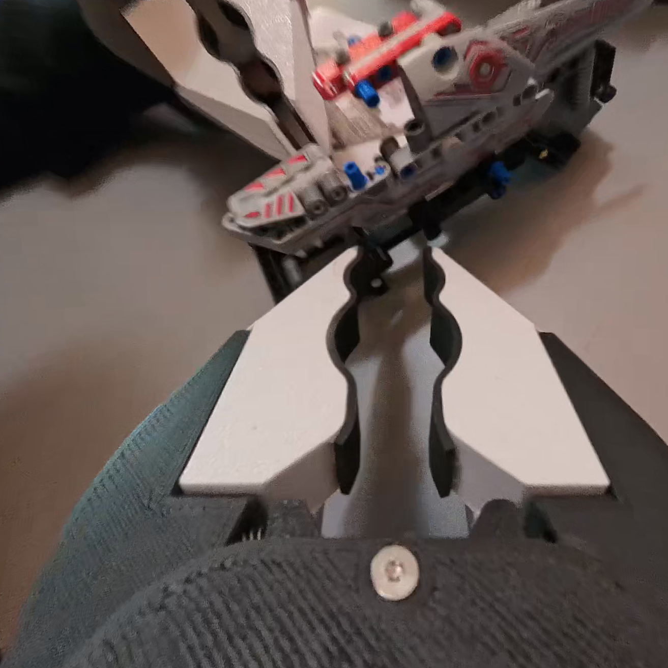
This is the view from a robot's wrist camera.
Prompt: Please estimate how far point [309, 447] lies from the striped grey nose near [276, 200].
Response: The real-world distance between point [309, 447] and the striped grey nose near [276, 200] is approximately 0.091 metres.

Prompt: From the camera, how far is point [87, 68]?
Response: From where the picture was taken, point [87, 68] is about 0.266 metres away.

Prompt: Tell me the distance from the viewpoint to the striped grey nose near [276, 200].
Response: The range from the camera to the striped grey nose near [276, 200] is 0.136 metres.

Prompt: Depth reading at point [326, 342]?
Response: Point [326, 342] lies at roughly 0.092 metres from the camera.

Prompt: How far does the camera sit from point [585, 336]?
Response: Point [585, 336] appears at a camera distance of 0.149 metres.

